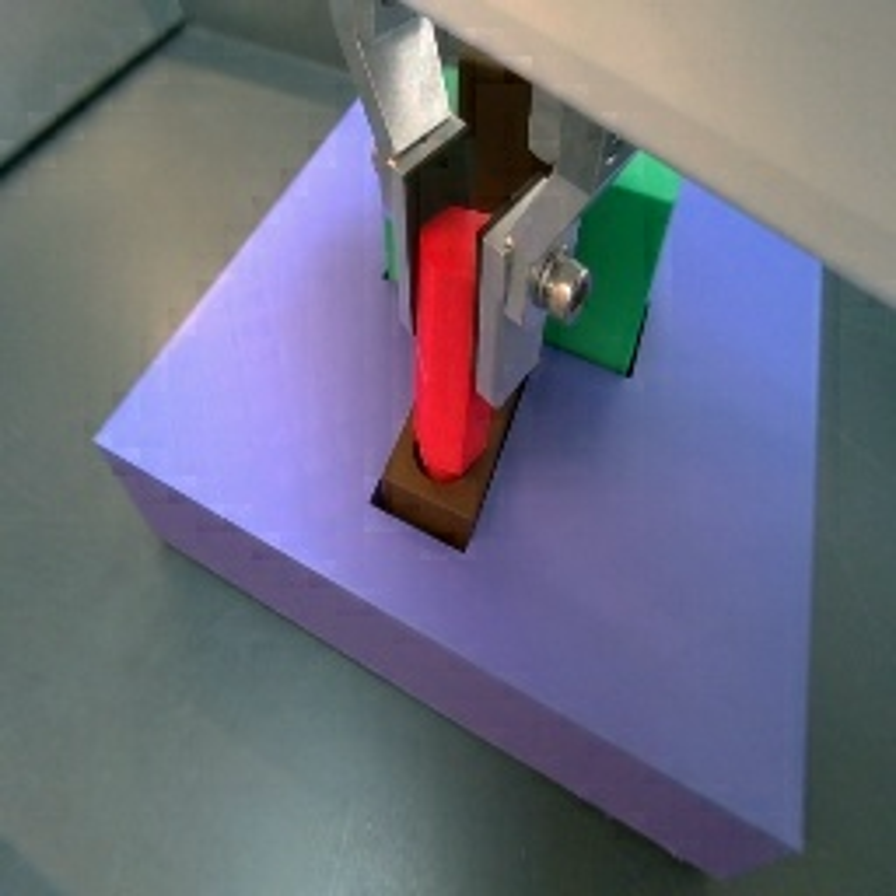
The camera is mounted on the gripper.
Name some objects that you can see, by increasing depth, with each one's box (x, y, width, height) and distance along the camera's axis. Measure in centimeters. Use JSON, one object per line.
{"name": "purple box", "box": [98, 108, 721, 767], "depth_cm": 15.9}
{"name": "brown wooden block", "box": [374, 385, 151, 165], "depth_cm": 16.6}
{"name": "green block", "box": [546, 154, 133, 220], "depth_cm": 17.1}

